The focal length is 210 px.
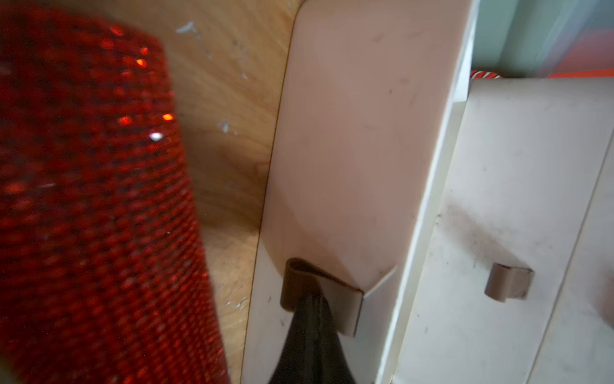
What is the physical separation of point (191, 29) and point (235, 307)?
0.12 meters

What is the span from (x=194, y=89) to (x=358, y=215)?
7.6cm

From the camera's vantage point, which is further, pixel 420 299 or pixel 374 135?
pixel 420 299

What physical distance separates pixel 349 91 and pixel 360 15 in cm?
2.8

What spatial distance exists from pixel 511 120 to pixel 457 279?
0.386 feet

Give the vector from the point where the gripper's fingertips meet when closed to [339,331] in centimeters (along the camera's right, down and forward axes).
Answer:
(1.2, 0.6, -0.7)

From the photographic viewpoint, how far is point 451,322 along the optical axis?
0.560 ft

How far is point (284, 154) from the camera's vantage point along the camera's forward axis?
4.29 inches

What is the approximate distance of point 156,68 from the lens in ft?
0.22

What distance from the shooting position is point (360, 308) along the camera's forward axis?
0.09 metres

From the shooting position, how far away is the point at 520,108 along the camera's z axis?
153mm

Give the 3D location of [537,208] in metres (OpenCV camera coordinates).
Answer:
(0.154, 0.014, 0.145)

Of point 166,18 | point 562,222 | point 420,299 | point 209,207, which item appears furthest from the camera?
point 420,299

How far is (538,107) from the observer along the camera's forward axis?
0.15 metres

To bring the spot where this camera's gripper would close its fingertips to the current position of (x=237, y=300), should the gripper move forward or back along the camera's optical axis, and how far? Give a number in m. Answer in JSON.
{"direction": "forward", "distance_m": 0.025}

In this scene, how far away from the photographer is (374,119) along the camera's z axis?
0.269 feet

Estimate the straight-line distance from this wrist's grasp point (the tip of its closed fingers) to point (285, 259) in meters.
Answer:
0.02

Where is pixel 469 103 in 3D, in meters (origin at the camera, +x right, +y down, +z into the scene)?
(0.126, -0.061, 0.169)

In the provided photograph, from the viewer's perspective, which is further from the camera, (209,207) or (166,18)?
(209,207)

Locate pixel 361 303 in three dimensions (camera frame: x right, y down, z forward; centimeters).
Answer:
(2.1, 4.4, 8.6)

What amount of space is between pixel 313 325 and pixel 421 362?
0.17m

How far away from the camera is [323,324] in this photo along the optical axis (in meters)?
0.08

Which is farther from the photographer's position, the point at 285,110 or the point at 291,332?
the point at 285,110

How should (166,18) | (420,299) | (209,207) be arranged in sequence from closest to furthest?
(166,18) → (209,207) → (420,299)

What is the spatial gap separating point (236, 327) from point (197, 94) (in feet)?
0.39

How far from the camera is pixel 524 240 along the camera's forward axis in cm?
14.8

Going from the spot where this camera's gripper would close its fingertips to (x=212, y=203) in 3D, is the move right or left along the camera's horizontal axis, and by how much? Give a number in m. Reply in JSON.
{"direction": "left", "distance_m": 0.042}
